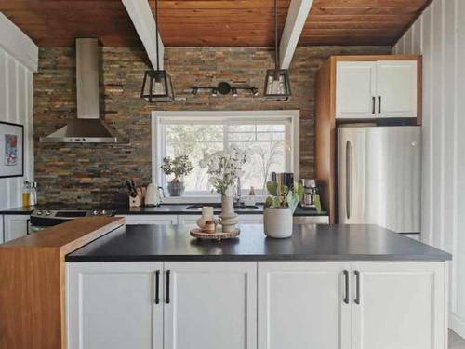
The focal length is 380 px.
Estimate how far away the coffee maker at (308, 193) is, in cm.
409.4
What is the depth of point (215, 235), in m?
2.26
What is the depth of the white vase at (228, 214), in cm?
236.9
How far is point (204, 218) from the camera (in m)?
2.40
